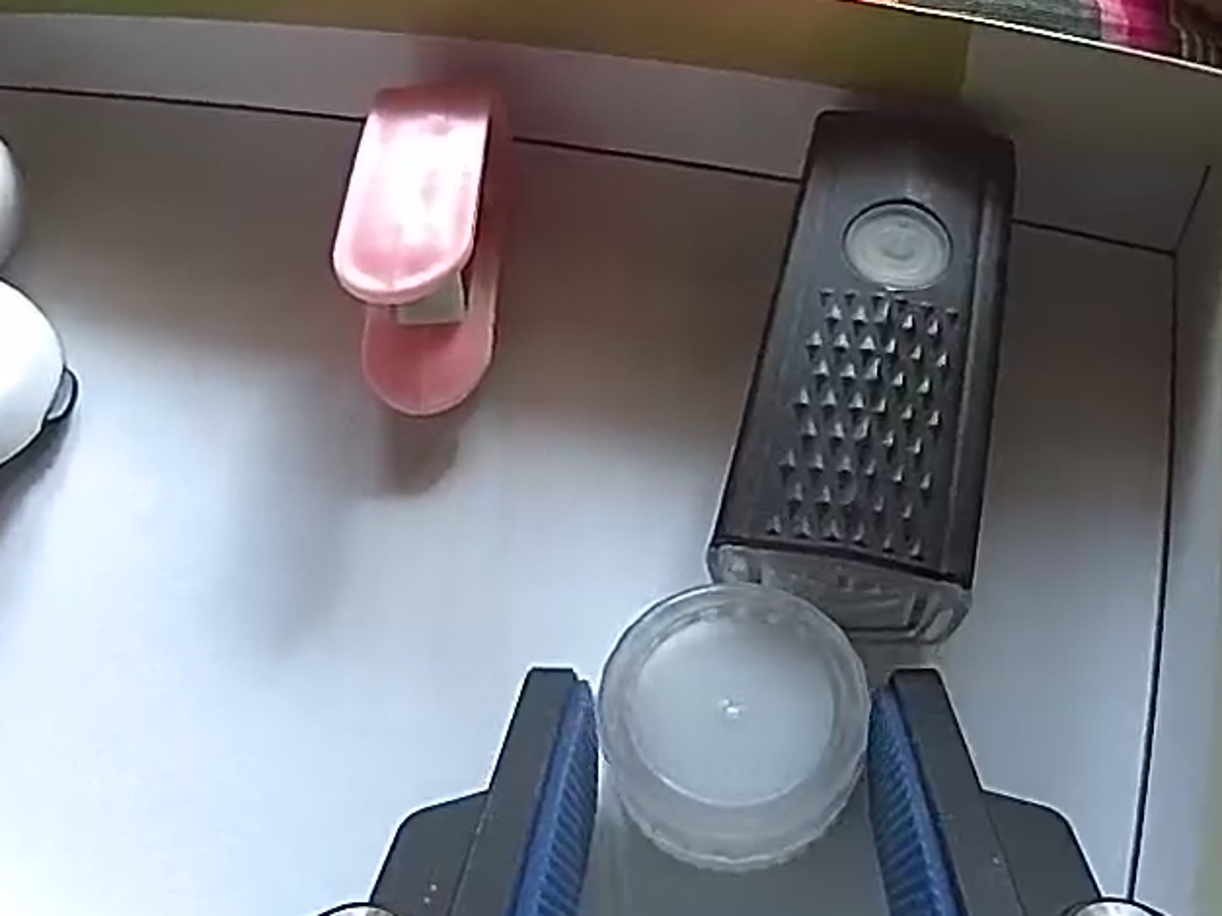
If the pink clip and the black grater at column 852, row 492 traded places, would the black grater end up to the left or right of the pink clip? Return JSON. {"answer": "left"}
If a robot asked for the item further left, in the camera's view, chose wrongly, which did it take, the black grater or the pink clip? Return JSON. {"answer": "the black grater"}
Going from the bottom of the image toward the top, which do you get to later: the pink clip or the black grater? Return JSON. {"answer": "the pink clip"}
Discarding the one that sits lower in the picture, which of the black grater or the pink clip is kept? Return JSON. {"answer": "the pink clip"}
